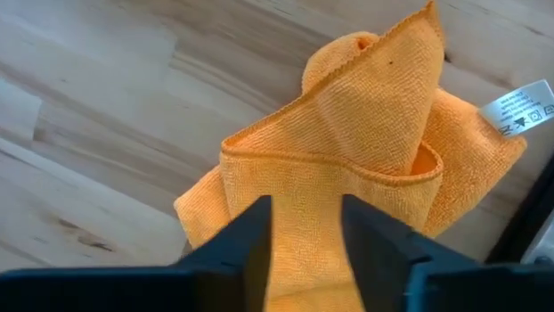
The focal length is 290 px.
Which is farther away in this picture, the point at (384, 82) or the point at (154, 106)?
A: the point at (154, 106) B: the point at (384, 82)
A
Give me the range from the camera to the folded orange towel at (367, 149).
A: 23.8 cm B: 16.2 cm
B
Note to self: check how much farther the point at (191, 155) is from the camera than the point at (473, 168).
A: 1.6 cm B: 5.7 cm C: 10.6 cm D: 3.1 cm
B
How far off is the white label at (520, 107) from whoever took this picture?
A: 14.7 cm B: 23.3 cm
A
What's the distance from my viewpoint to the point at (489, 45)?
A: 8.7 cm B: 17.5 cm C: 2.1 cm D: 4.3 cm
B
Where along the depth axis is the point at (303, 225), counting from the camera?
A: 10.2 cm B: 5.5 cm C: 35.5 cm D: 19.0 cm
D
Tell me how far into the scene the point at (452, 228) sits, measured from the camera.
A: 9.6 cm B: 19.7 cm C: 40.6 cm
B
